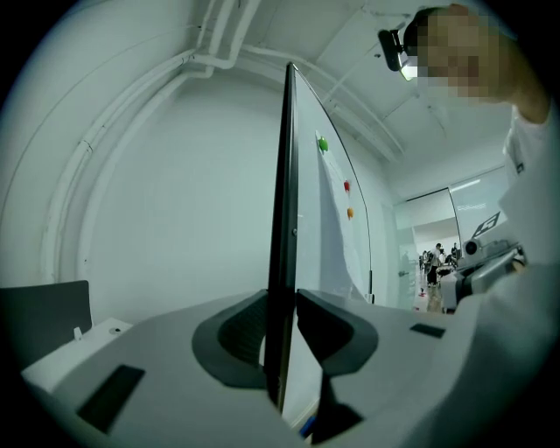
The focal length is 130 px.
Which object lies further away from the lens, pixel x=185, y=135 or pixel x=161, y=187?
Answer:
pixel x=185, y=135
Which object lies further away from the lens, pixel x=166, y=247 or pixel x=403, y=209?
Answer:
pixel x=403, y=209
Which object lies further away from the lens, pixel x=213, y=176 or pixel x=164, y=188?
Answer:
pixel x=213, y=176
From the viewpoint of this shot, is pixel x=221, y=189 under 20 in away? Yes or no?
Answer:
no
What's the straight distance from pixel x=161, y=187 over to pixel x=185, y=135 in inches?
Answer:
13.4
